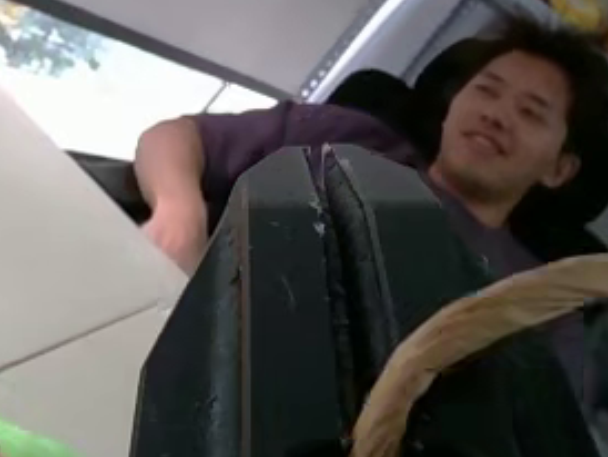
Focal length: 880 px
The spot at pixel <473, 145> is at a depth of 39.4 inches.
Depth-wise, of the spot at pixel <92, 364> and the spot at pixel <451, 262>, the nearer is the spot at pixel <451, 262>.
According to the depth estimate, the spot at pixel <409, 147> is 40.5 inches from the camera.
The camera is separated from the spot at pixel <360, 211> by 3.0 inches.
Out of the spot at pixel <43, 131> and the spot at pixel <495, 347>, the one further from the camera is the spot at pixel <43, 131>.
